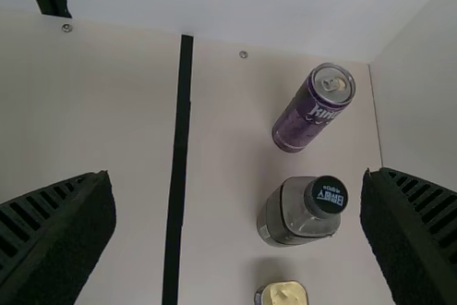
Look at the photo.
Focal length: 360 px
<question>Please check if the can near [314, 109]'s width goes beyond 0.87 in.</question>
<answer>yes</answer>
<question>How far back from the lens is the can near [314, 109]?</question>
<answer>16.5 in</answer>
